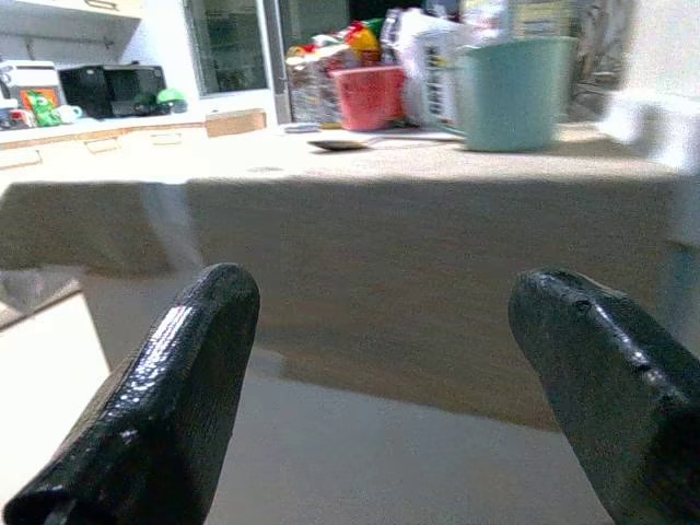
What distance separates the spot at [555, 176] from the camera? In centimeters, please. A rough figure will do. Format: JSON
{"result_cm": 25}
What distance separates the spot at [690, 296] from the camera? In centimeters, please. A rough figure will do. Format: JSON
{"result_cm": 25}
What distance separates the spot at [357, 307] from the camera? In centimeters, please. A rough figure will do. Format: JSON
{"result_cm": 34}
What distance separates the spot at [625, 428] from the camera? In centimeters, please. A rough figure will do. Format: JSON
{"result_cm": 7}
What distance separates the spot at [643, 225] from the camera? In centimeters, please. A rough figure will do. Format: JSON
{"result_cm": 24}
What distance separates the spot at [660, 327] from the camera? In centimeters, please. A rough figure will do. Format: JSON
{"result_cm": 7}
